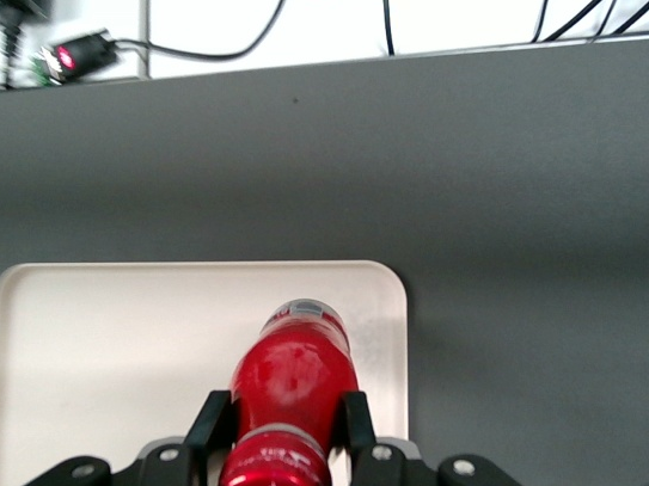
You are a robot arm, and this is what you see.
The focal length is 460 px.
(1) How far is point (30,318) from where the picture was taken?
a) 67.3 centimeters b) 24.5 centimeters c) 40.6 centimeters
Solution: c
(2) How far is point (114,453) from where the picture was taken?
a) 12.8 centimeters b) 22.0 centimeters c) 38.0 centimeters
Solution: c
(3) How far is point (389,12) from where the picture was taken?
a) 95.0 centimeters b) 43.0 centimeters c) 63.9 centimeters
Solution: b
(4) How far is point (495,211) from where the picture was taken?
a) 81.7 centimeters b) 176.1 centimeters c) 37.9 centimeters
Solution: c
(5) How far is point (369,420) from where the picture was taken?
a) 6.8 centimeters b) 2.0 centimeters c) 3.7 centimeters d) 12.5 centimeters
Solution: d
(6) How far is point (221,17) from where the picture was taken?
a) 45.5 centimeters b) 97.1 centimeters c) 142.0 centimeters d) 66.5 centimeters
Solution: a
(7) what is distance of point (323,225) to the camera
a) 165.3 centimeters b) 19.0 centimeters c) 39.1 centimeters d) 80.4 centimeters
Solution: c
